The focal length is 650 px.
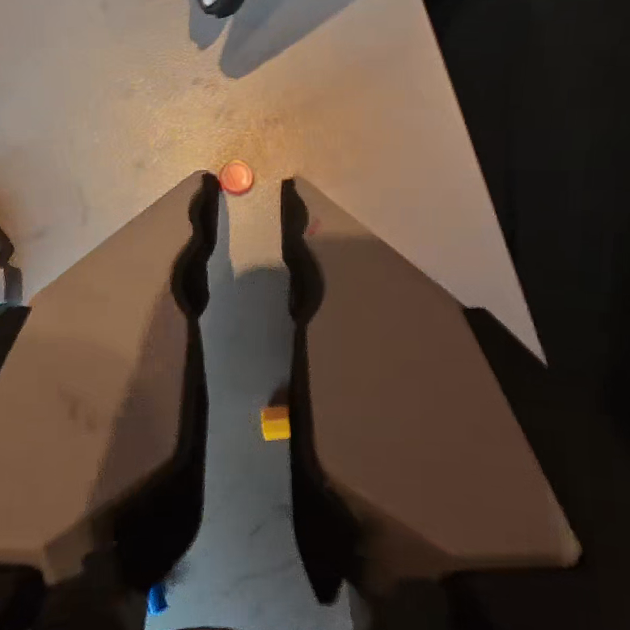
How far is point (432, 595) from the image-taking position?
0.064m

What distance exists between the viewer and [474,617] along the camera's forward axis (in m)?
0.065

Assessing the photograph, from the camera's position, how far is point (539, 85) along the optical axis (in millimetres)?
245

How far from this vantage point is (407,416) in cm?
8.1

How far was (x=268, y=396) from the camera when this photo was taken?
0.158 meters

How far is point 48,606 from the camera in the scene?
0.061 m

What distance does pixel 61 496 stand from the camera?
0.069 meters

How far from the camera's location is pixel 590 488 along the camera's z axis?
0.076 meters
